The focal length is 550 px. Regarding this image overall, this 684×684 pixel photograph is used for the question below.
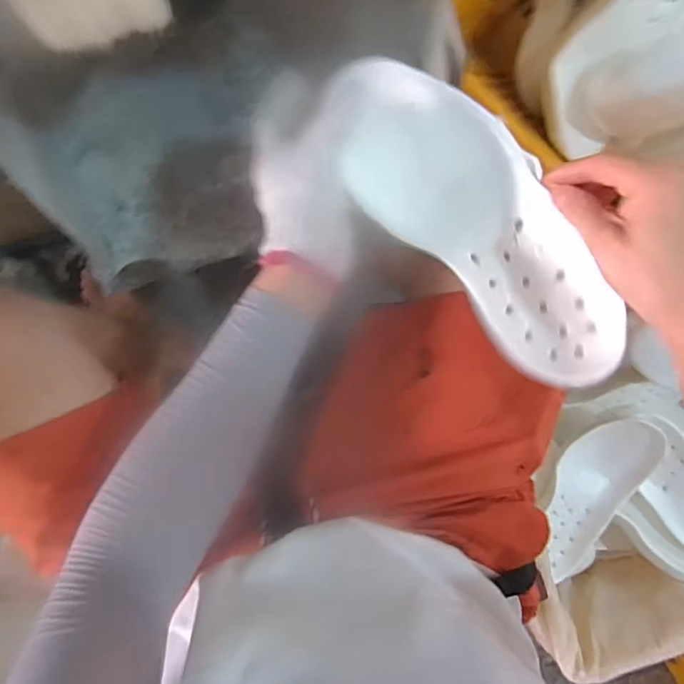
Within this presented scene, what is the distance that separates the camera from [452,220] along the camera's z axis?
16.67 inches

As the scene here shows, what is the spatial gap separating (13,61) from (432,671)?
2.059 ft

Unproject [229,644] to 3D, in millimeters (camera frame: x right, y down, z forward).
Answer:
(-65, 174, 315)

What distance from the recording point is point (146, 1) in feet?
1.049

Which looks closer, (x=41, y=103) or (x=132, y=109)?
(x=41, y=103)

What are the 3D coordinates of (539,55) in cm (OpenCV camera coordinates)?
(26.7, -38.8, 74.3)

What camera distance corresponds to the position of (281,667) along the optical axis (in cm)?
31.0

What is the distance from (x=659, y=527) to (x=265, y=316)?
2.473 ft

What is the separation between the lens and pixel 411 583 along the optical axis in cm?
39.0

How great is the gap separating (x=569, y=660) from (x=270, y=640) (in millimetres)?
572

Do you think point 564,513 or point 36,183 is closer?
point 36,183

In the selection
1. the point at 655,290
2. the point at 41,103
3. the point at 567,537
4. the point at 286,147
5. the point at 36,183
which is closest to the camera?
the point at 655,290

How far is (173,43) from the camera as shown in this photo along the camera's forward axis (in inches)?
26.82

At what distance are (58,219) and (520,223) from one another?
1.364 ft

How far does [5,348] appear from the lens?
1.371 feet

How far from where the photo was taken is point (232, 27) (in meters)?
0.693

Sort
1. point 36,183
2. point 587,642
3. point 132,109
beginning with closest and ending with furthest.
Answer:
point 36,183 < point 132,109 < point 587,642

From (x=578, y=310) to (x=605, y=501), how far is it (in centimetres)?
51.8

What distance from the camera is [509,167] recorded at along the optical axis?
415 millimetres

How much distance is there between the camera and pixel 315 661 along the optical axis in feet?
1.049

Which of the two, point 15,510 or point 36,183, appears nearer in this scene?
point 15,510

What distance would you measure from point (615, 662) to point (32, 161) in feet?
3.026

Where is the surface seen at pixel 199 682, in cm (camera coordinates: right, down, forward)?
(-7.3, 17.5, 28.2)
